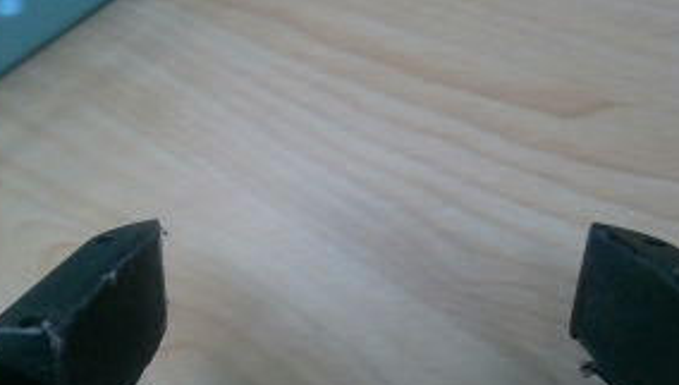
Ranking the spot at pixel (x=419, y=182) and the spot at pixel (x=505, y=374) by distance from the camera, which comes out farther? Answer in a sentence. It's the spot at pixel (x=419, y=182).
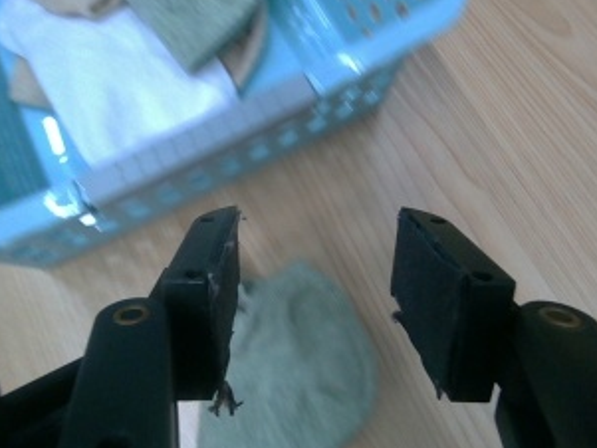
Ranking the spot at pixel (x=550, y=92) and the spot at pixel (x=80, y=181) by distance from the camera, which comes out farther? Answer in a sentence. It's the spot at pixel (x=550, y=92).
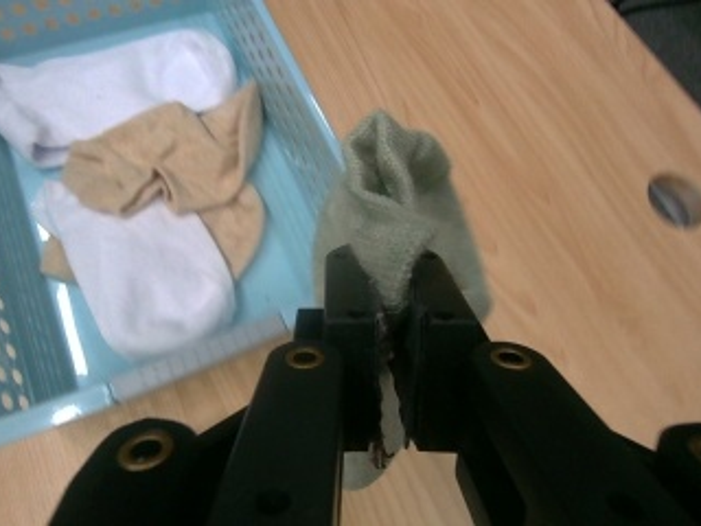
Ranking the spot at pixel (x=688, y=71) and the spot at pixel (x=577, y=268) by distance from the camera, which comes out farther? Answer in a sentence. It's the spot at pixel (x=688, y=71).
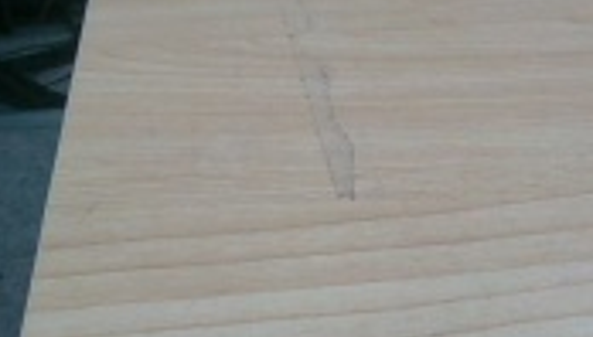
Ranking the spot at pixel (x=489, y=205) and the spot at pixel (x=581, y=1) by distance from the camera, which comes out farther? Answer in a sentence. It's the spot at pixel (x=581, y=1).
